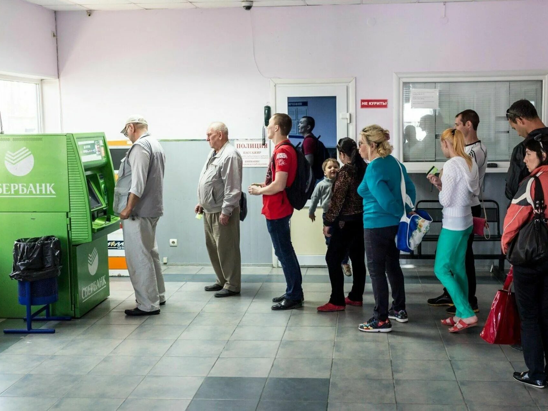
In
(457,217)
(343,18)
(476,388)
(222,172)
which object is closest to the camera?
(476,388)

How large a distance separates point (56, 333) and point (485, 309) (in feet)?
11.7

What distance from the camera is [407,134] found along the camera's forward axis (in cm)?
686

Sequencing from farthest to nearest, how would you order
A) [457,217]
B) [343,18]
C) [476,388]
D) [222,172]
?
[343,18]
[222,172]
[457,217]
[476,388]

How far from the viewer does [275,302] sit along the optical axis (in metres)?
5.63

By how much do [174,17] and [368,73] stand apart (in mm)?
2245

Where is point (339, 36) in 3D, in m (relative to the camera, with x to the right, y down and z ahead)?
(0.71, -1.84, 6.78)

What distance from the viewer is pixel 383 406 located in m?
3.45

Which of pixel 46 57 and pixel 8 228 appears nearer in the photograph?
pixel 8 228

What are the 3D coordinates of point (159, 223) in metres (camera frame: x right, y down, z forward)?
(-1.32, 0.21, 7.22)

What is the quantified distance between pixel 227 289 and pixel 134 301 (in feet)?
2.85

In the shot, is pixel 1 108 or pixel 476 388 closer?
pixel 476 388

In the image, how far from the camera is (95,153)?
217 inches

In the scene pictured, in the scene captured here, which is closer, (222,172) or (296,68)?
(222,172)

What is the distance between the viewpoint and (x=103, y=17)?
7.06m

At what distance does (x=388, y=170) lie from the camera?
4.47m

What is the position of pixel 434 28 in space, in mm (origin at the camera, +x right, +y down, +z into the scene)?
(1719, -1892, 6687)

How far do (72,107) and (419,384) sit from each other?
5.20m

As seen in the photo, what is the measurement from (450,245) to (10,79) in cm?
474

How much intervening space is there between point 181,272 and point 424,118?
3.16 m

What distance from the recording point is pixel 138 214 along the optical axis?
521 cm

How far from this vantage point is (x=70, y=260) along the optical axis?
5.18 m

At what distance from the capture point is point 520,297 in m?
3.61
